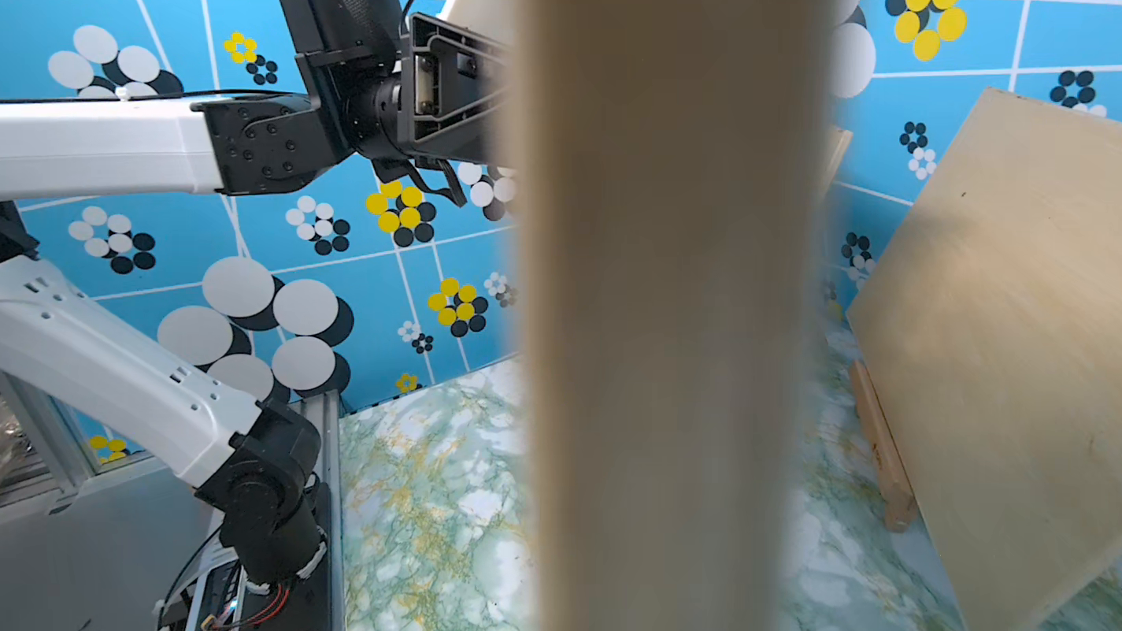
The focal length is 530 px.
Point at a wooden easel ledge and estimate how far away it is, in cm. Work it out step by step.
Location: (880, 432)
Endpoints: (864, 365), (905, 530)
Apparent span = √((905 − 864)² + (530 − 365)²) = 170 px
Real span ≈ 17.9 cm
Distance from the camera = focal length × real span / apparent span = 530 × 17.9 / 170 = 55.8 cm
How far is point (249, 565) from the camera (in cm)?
45.5
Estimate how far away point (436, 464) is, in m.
0.607
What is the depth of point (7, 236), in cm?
36.1
